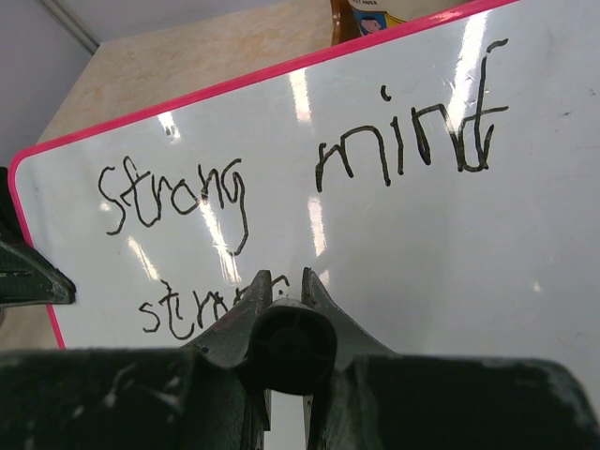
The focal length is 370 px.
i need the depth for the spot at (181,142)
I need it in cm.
Close to 21.5 cm.

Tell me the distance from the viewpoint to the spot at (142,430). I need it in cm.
That's 3.4 cm.

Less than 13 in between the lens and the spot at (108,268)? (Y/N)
Y

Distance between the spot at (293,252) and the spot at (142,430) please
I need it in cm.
Somewhere around 17.2 cm.

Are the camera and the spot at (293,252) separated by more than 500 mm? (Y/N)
N

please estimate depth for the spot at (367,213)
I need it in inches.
Estimated at 7.4 in.

